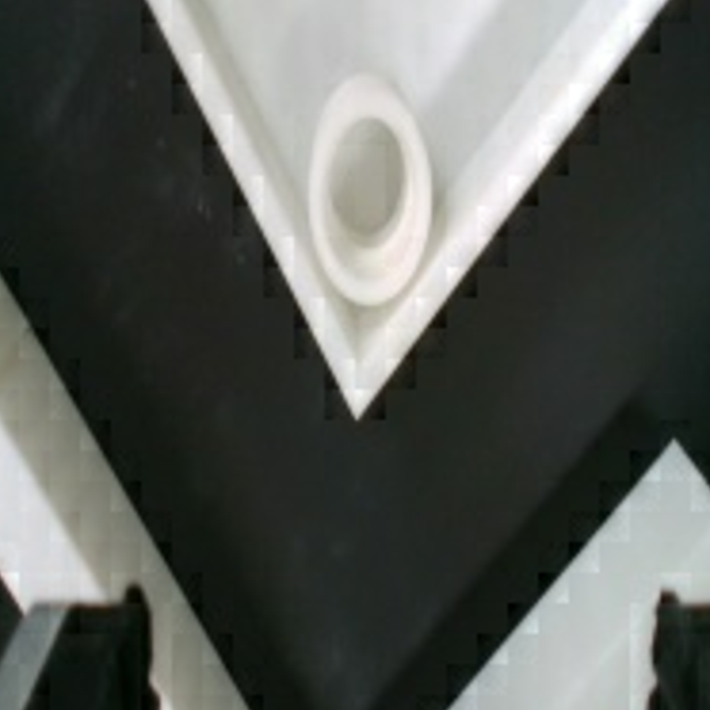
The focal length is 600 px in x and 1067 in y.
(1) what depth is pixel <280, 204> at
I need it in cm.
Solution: 16 centimetres
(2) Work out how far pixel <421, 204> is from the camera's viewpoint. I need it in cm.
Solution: 16 centimetres
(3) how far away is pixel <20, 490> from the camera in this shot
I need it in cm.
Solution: 17 centimetres
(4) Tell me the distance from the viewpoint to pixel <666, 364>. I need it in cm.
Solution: 20 centimetres
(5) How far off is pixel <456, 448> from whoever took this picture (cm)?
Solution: 20 centimetres
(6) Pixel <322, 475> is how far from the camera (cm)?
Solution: 20 centimetres
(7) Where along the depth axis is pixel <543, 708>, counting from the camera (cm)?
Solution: 19 centimetres
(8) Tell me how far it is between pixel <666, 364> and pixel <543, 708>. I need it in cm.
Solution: 7 centimetres
